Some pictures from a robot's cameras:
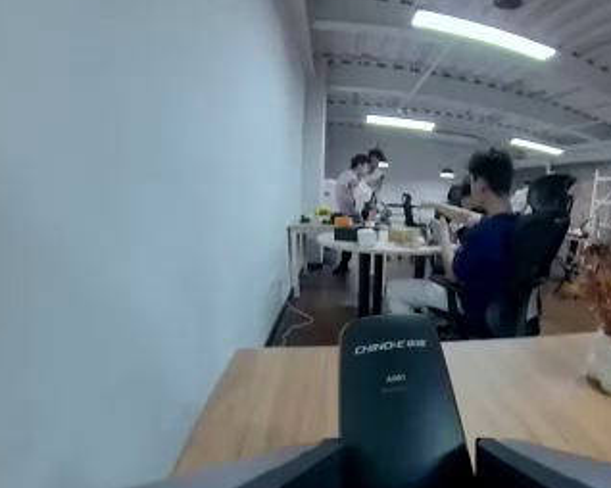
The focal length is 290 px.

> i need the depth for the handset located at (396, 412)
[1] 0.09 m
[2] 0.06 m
[1]
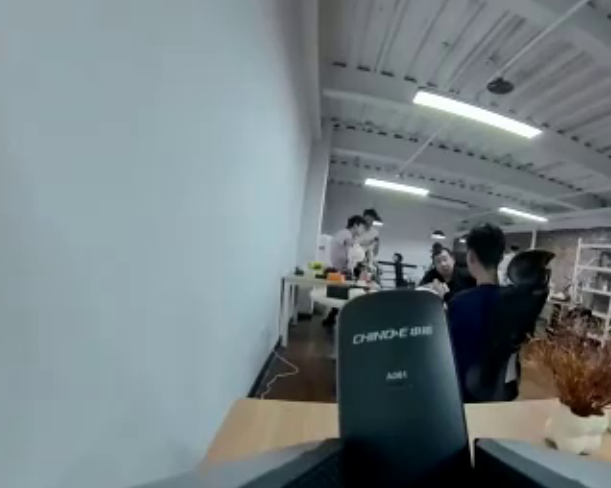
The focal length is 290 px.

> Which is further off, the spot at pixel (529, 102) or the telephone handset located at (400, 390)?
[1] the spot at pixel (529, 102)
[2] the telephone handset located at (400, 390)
[1]
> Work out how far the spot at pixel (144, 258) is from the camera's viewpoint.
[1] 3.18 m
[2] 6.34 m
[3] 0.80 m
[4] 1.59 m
[3]
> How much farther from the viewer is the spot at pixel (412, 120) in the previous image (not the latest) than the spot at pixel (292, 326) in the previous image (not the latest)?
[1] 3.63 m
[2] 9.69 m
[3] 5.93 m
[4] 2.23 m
[4]
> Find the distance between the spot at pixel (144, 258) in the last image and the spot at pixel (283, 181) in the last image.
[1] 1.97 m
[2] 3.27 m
[1]
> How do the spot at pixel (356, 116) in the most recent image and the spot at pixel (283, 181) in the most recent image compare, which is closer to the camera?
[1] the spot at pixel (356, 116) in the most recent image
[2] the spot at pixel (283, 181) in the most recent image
[2]
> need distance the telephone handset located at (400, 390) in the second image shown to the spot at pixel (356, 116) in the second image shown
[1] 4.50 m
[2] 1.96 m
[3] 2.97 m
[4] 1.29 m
[1]
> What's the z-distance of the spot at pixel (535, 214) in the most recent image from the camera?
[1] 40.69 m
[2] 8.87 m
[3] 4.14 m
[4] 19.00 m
[3]
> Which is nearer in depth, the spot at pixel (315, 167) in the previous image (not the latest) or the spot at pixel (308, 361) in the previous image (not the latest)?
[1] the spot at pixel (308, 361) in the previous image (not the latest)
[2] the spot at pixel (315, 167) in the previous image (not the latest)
[1]
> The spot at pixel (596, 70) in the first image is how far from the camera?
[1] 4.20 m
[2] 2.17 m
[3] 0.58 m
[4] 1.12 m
[2]
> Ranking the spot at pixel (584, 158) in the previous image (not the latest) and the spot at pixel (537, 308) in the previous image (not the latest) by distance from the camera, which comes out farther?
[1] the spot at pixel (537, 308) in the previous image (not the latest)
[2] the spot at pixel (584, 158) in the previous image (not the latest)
[2]
